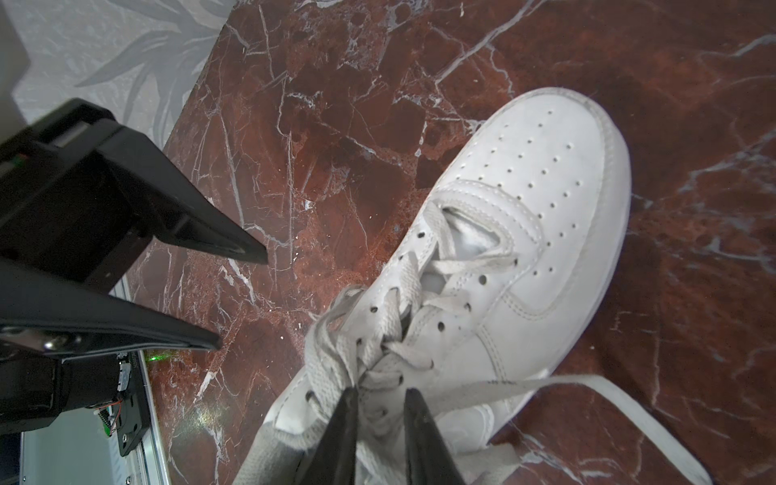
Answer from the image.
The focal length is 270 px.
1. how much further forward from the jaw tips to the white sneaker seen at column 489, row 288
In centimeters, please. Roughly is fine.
3 centimeters.
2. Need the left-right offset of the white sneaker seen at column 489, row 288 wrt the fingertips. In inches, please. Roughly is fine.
2 inches right.
